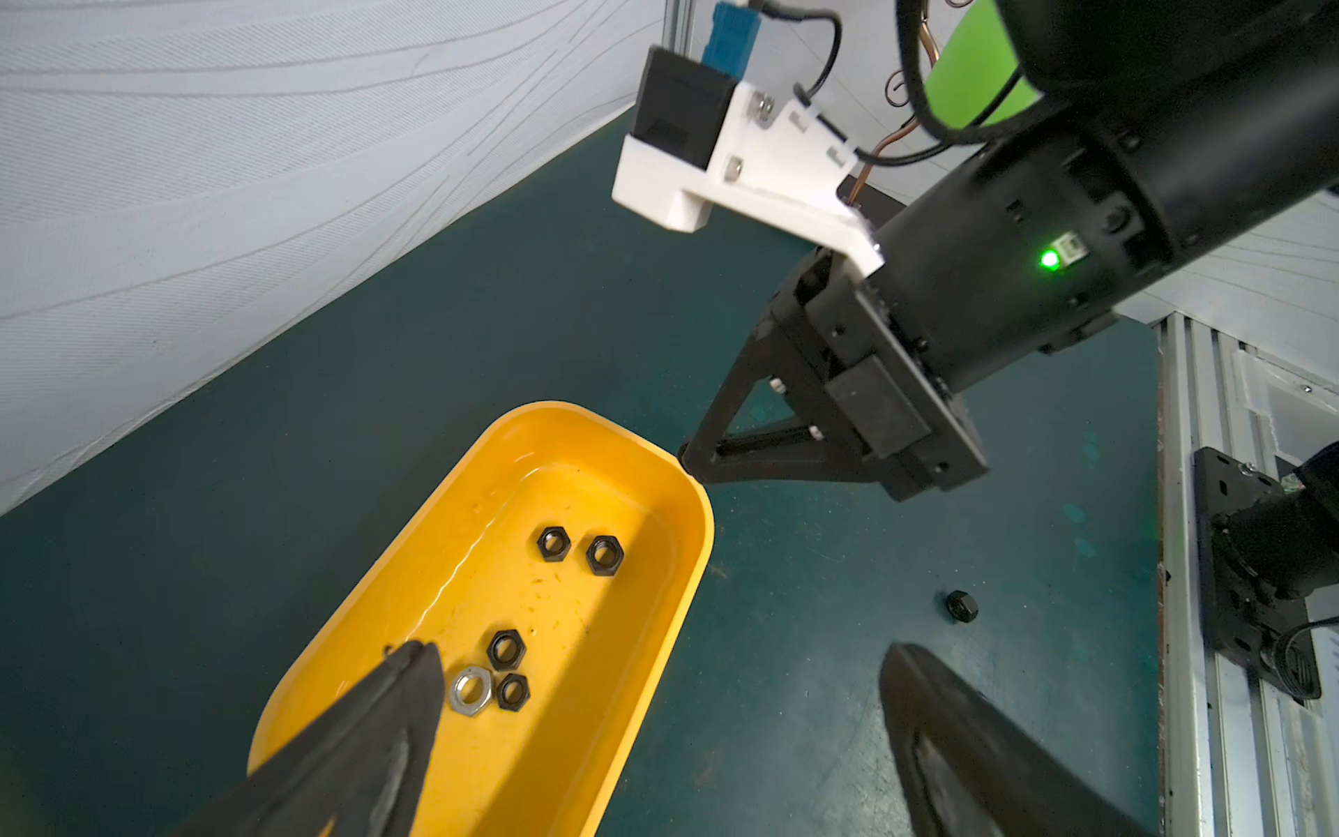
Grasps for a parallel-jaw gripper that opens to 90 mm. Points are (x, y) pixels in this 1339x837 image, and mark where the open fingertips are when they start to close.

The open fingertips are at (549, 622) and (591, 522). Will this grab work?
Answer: No

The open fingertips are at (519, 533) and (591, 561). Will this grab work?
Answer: No

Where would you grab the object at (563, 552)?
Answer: [[512, 580], [593, 517]]

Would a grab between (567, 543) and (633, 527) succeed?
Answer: No

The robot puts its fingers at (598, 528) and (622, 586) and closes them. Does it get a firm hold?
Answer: Yes

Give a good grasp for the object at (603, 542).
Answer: [[587, 538], [621, 583]]

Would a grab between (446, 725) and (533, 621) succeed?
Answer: Yes

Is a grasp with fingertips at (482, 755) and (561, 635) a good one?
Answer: No

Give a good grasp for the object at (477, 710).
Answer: [[457, 739], [529, 614]]

